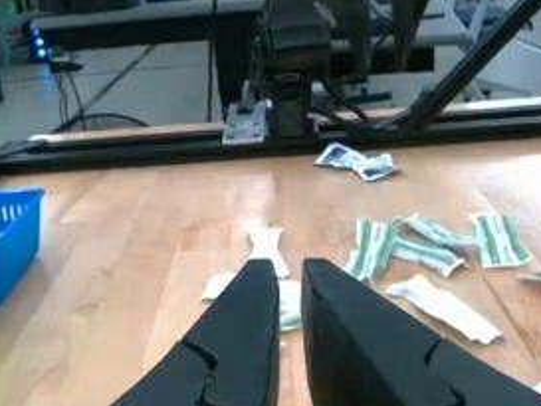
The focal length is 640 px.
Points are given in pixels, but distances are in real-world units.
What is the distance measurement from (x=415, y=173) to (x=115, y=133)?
16.21 inches

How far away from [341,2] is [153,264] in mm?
262

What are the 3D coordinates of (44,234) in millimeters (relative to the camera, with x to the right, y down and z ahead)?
(-216, 30, 600)

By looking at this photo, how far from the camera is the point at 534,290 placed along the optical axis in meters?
0.456

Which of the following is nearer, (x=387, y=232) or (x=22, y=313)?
(x=22, y=313)

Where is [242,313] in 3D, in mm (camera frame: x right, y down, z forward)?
(-4, 14, 83)

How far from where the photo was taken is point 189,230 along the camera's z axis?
587 millimetres

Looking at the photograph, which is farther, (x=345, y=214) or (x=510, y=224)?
(x=345, y=214)

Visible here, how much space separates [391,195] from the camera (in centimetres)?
62.8

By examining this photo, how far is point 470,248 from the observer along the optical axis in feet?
1.688

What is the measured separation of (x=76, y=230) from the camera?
23.80 inches

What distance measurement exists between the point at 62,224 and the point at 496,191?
0.417 meters

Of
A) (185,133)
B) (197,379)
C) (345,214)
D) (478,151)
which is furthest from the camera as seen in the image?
(185,133)

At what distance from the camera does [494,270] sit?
0.481m

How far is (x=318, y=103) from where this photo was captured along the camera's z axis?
791 mm

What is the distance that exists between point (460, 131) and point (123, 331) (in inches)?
19.18

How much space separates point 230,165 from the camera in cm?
74.3

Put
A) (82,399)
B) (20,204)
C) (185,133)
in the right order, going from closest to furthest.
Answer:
(82,399) → (20,204) → (185,133)

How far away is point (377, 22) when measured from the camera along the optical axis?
54.0cm

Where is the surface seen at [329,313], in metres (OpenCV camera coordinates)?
(0.008, 0.014, 0.086)

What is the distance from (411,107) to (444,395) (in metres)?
0.734

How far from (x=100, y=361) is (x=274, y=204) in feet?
0.867
